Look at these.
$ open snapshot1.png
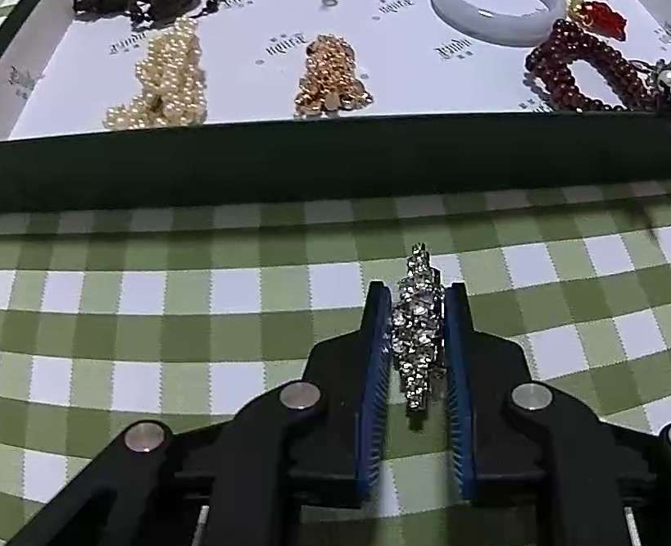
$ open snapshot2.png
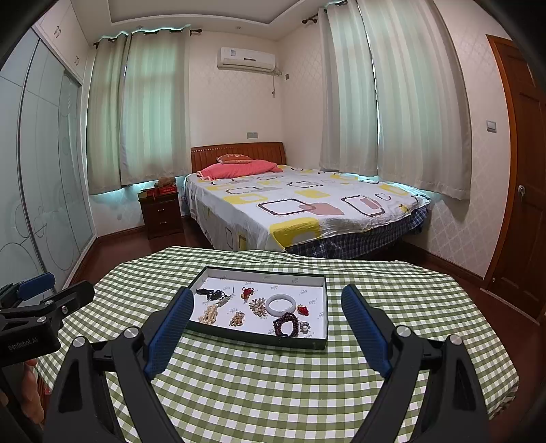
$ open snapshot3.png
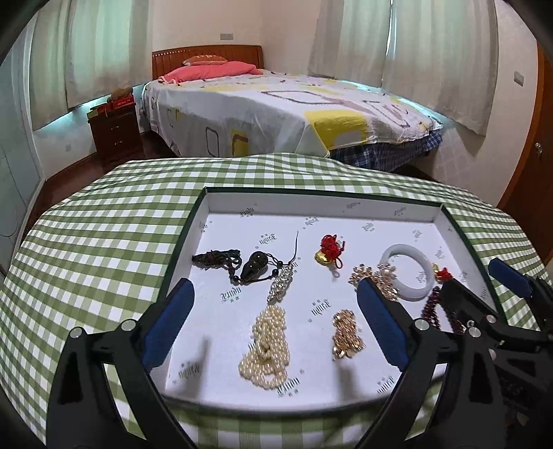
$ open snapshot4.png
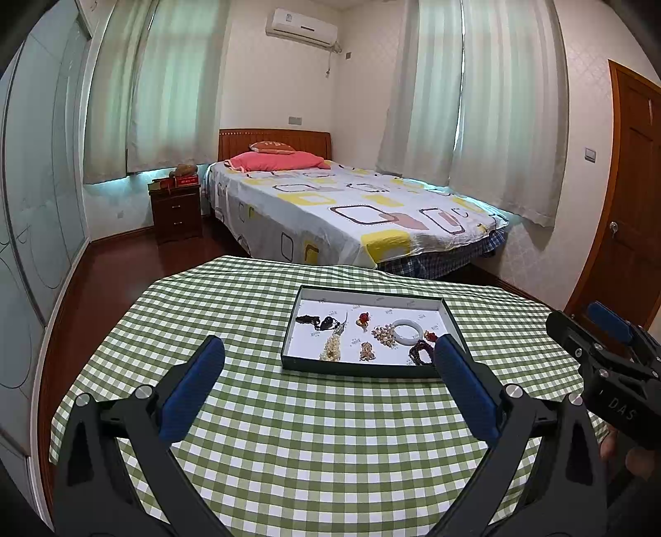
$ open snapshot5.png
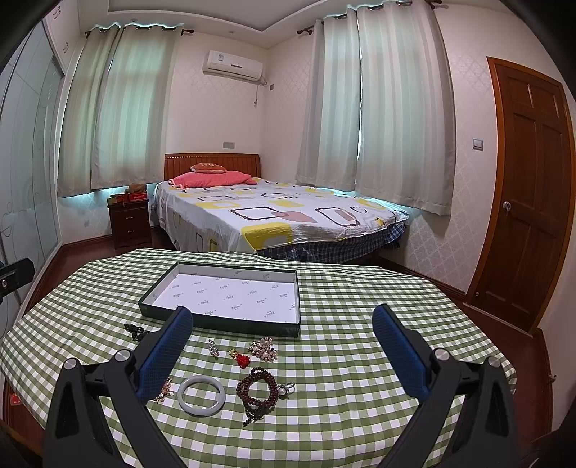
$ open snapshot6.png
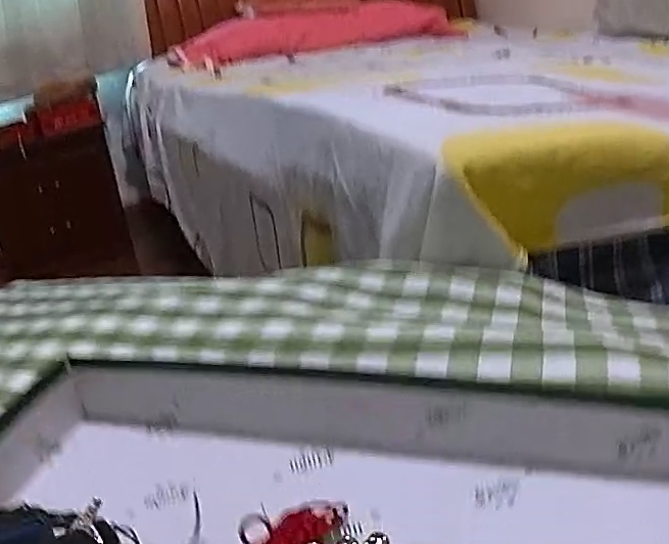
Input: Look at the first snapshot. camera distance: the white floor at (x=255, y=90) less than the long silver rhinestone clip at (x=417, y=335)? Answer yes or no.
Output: no
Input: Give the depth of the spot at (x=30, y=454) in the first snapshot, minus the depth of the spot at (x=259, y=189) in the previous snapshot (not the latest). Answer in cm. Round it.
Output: -180 cm
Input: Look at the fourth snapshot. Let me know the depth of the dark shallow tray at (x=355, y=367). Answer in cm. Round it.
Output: 36 cm
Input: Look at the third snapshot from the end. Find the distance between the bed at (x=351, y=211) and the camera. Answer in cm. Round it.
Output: 98 cm
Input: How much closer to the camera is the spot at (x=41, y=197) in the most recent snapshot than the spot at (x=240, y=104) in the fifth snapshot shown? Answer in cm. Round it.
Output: 68 cm
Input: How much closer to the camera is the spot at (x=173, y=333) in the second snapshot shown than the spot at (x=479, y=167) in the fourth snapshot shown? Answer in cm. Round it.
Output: 142 cm
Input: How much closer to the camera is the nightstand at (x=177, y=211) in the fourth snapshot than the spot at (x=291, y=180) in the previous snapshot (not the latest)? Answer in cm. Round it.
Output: 77 cm
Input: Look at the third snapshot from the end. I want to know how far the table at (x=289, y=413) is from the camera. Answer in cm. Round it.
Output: 31 cm
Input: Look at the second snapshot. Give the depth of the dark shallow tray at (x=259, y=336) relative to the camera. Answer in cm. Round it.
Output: 34 cm
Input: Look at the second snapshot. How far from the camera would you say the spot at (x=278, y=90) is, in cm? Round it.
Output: 260 cm
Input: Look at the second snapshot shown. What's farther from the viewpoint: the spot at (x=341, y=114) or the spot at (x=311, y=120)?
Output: the spot at (x=311, y=120)
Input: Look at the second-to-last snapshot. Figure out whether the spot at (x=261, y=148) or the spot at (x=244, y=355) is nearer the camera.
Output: the spot at (x=244, y=355)
